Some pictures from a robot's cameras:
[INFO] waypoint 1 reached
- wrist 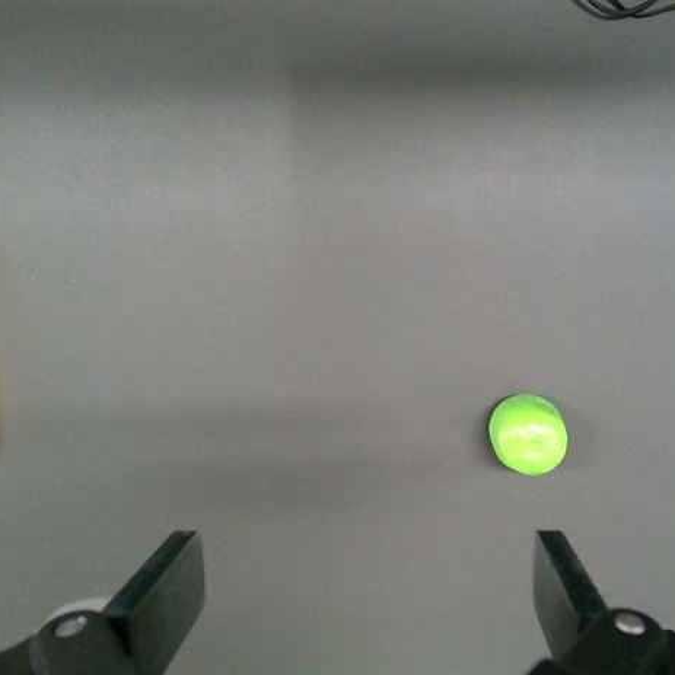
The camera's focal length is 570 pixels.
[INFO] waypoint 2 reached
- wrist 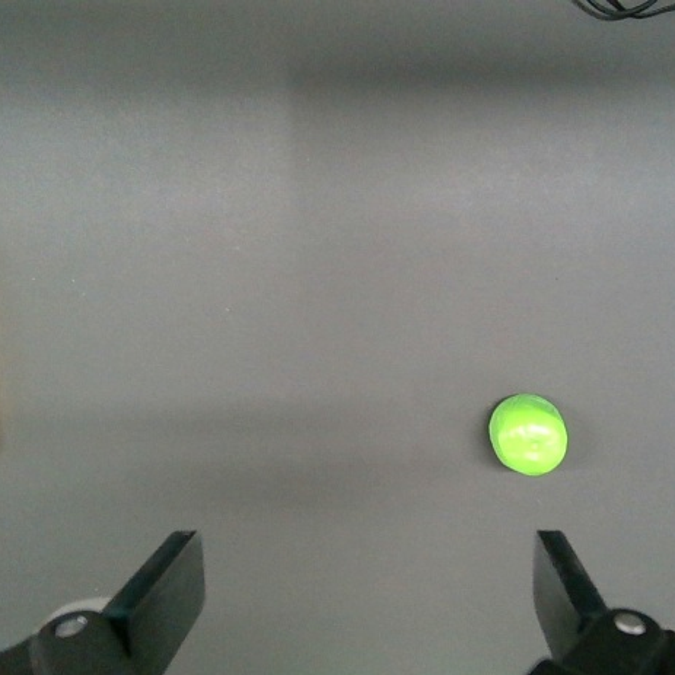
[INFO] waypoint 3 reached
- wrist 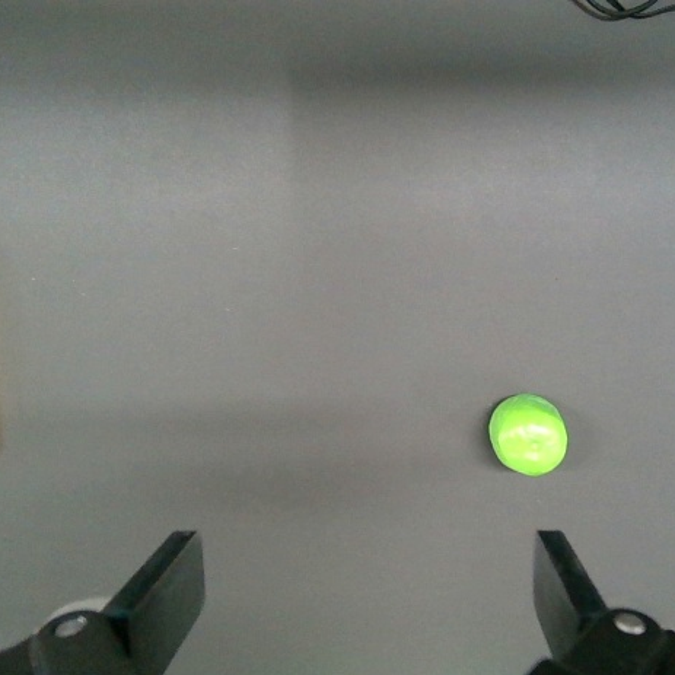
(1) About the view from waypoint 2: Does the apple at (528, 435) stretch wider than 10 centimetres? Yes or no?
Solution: No.
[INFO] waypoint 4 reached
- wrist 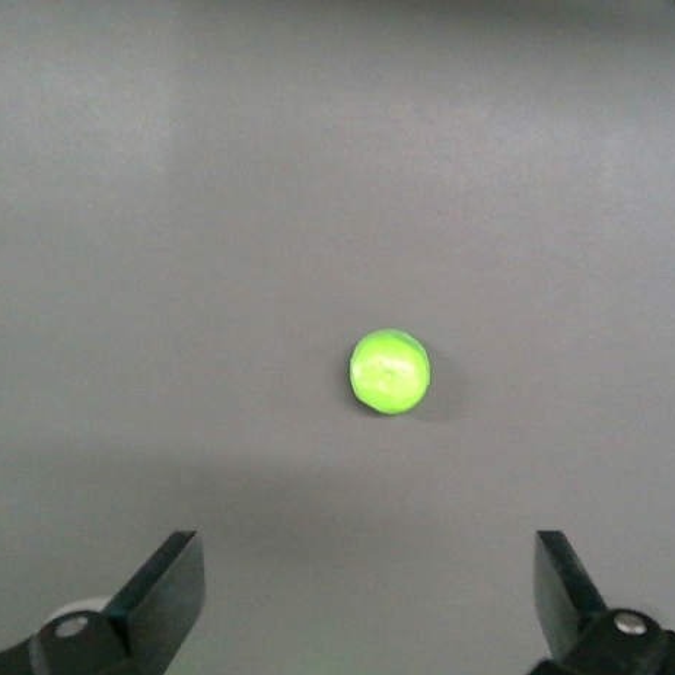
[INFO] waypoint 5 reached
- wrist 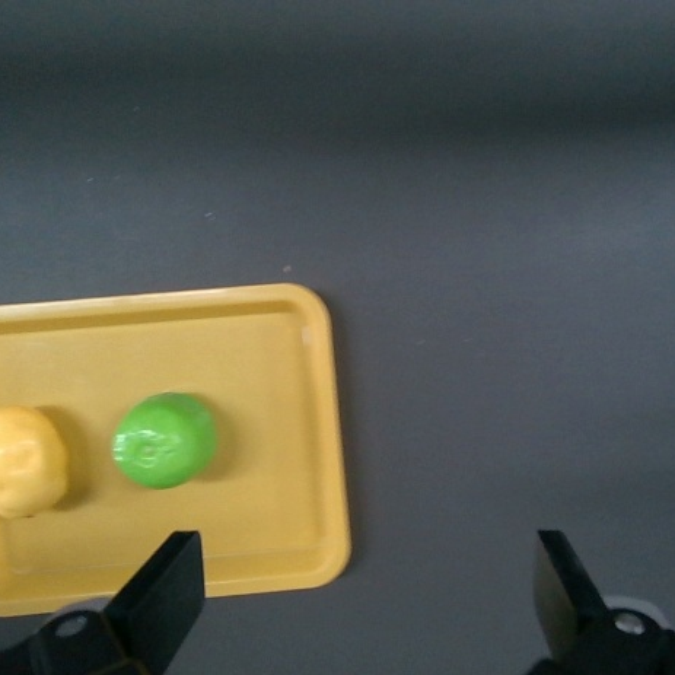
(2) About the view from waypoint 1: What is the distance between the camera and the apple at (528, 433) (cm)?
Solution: 53.2
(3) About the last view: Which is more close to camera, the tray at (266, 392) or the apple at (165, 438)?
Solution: apple
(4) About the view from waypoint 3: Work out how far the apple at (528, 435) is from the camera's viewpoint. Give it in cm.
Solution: 53.2
